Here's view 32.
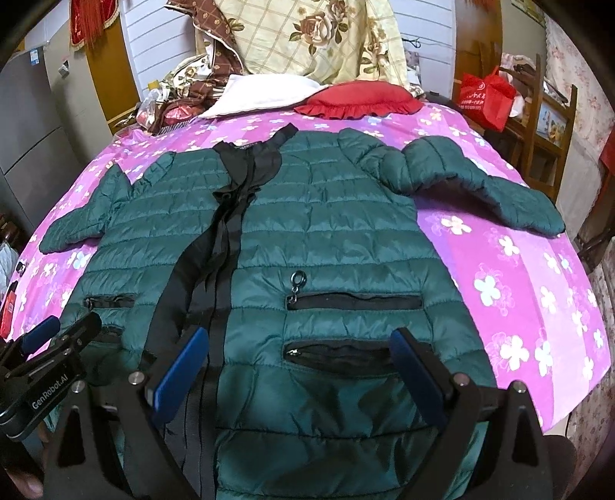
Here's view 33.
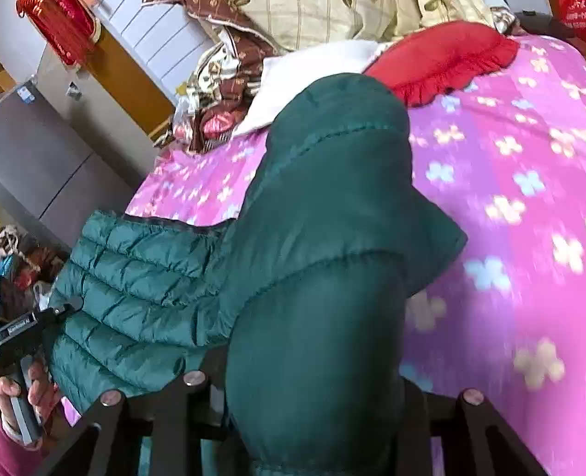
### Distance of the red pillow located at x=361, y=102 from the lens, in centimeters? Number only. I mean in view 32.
53.3

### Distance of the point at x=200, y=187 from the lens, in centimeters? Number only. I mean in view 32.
32.4

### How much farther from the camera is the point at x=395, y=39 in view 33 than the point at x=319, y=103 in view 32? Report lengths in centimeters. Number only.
14.9

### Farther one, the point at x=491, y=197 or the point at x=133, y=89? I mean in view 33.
point at x=133, y=89

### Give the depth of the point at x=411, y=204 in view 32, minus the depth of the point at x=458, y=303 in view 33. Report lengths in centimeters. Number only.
5.2

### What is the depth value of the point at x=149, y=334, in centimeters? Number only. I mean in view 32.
16.0

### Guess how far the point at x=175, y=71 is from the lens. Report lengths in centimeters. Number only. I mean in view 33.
112.2

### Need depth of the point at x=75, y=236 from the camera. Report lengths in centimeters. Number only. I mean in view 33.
119.5

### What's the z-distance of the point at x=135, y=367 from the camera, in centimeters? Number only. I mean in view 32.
14.1

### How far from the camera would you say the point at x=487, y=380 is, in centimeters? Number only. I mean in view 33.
15.2

